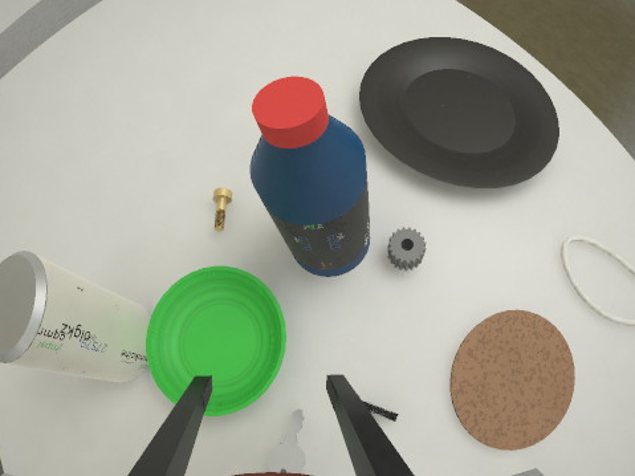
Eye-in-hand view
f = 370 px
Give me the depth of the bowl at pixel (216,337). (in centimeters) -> about 24.8 centimetres
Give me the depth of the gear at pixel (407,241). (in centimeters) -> about 24.9 centimetres
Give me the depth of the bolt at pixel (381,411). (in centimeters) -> about 21.1 centimetres
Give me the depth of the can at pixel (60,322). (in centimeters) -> about 15.9 centimetres
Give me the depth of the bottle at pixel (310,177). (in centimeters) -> about 16.1 centimetres
